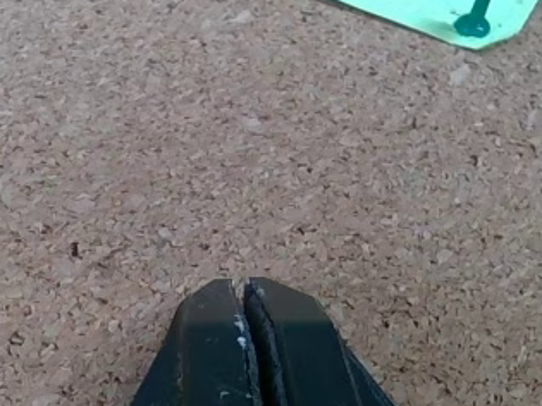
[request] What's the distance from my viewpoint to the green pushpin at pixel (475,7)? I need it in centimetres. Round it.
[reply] The camera is 17 centimetres from the green pushpin at pixel (475,7).
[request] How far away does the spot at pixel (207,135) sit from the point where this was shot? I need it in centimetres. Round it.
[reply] Looks like 14 centimetres.
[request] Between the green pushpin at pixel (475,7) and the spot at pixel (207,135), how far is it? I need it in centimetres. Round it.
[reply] Straight line: 8 centimetres.
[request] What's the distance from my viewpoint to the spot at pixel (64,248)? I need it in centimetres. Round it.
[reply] Its depth is about 11 centimetres.
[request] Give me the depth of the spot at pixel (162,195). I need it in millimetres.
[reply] About 124 millimetres.
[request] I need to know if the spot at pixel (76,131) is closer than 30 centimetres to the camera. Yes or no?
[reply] Yes
